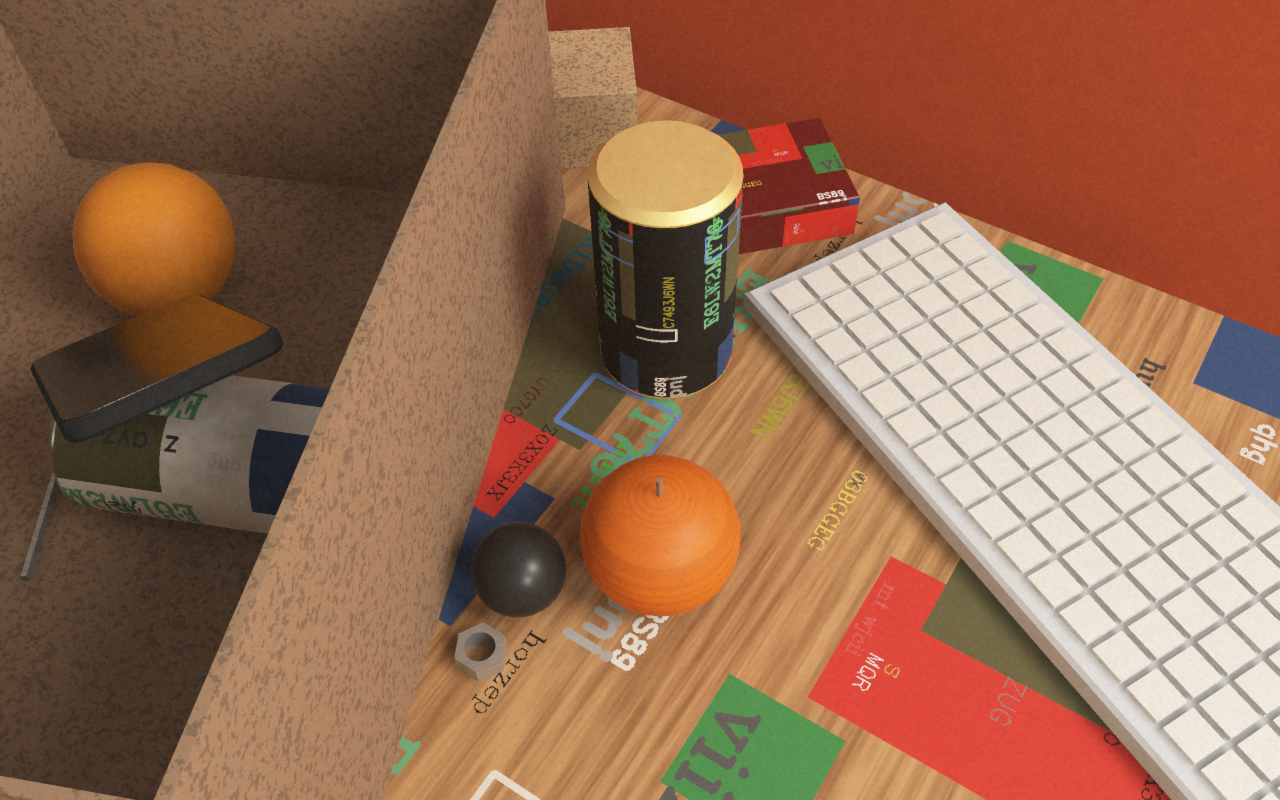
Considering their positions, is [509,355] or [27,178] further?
[27,178]

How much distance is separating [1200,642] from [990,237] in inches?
9.88

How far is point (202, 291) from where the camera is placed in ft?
1.894

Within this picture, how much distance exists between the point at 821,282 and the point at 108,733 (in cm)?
38.2

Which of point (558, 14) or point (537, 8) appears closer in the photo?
point (537, 8)

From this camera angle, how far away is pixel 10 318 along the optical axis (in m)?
0.607

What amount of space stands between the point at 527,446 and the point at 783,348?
5.37 inches

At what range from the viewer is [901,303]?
1.908 feet

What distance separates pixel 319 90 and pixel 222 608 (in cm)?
27.5

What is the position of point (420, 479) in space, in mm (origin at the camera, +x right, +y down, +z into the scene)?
(-84, 31, 449)

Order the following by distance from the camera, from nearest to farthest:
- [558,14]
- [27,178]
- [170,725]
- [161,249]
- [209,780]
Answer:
1. [209,780]
2. [170,725]
3. [161,249]
4. [27,178]
5. [558,14]

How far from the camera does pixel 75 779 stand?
0.456 m

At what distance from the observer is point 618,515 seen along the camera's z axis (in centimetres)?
46.1

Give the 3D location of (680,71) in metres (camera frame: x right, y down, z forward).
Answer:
(0.037, -0.301, 1.069)

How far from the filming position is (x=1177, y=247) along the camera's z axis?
0.903 m

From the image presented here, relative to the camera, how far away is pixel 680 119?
699mm

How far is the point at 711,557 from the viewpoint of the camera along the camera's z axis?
0.461 metres

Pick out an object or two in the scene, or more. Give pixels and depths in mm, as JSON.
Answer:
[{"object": "nut", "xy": [475, 639], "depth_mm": 487}]
